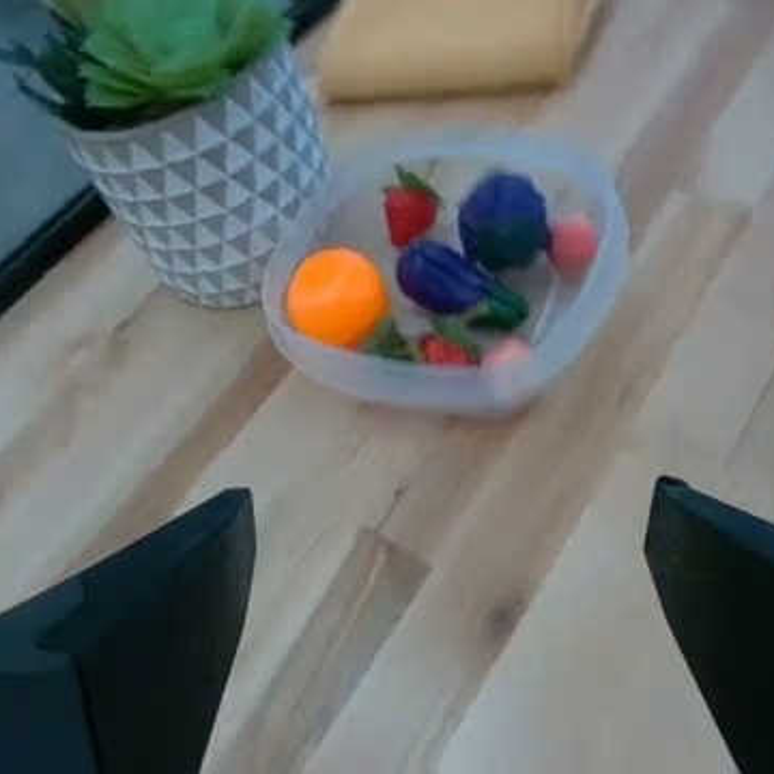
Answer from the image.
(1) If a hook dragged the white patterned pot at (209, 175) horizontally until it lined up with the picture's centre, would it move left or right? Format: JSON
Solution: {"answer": "right"}
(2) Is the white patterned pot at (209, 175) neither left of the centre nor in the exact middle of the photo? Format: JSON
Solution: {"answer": "no"}
